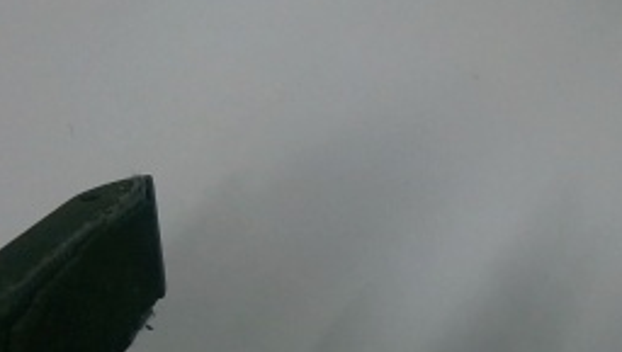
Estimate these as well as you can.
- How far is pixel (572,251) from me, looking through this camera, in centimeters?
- Estimated at 14.7 centimeters.
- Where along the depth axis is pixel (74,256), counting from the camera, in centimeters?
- Looks like 6.6 centimeters.
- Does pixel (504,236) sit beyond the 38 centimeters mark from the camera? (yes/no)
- no
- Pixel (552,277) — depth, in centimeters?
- 14.4 centimeters from the camera.
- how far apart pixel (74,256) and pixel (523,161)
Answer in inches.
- 5.4 inches or so.
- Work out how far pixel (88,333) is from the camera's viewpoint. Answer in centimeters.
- Looks like 6.9 centimeters.
